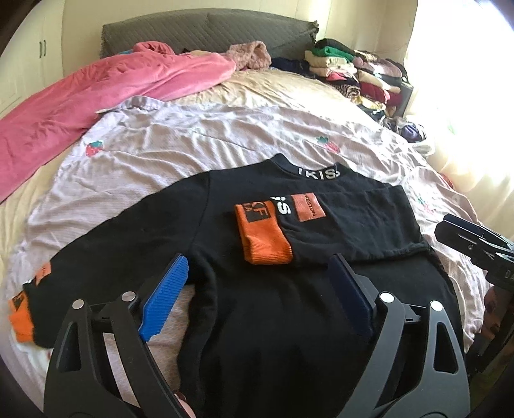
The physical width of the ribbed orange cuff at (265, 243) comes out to 50 mm.
